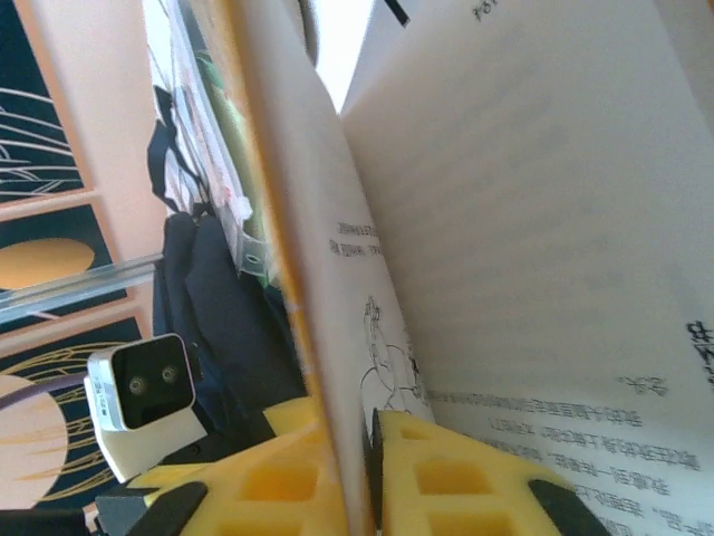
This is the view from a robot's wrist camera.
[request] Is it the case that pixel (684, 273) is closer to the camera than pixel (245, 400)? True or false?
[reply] True.
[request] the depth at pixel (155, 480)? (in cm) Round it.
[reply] 18 cm.
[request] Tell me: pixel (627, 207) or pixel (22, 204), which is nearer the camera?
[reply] Pixel (627, 207).
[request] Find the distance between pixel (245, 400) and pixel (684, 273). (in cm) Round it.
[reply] 25 cm.
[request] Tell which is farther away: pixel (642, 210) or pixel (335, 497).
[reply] Pixel (642, 210).
